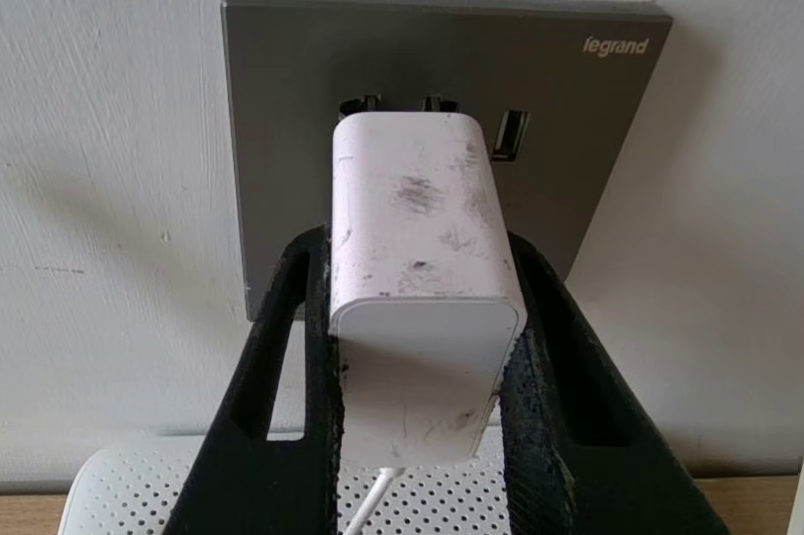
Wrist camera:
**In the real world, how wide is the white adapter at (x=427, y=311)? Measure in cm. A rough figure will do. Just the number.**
3

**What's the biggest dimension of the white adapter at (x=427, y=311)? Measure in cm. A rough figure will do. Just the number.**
7

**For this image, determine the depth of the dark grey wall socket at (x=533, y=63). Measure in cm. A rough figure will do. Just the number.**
13

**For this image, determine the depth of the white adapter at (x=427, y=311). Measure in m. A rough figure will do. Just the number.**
0.10

